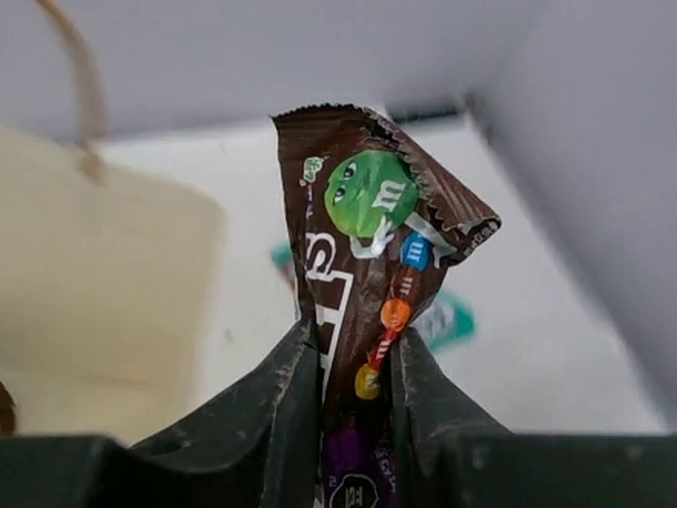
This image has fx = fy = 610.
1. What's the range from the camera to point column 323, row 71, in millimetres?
640 millimetres
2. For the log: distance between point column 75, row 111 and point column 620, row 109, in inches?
21.5 inches
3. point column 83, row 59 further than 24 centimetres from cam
Yes
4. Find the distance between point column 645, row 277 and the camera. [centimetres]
65.0 centimetres
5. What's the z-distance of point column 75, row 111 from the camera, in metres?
0.556 metres
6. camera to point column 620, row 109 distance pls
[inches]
24.9 inches
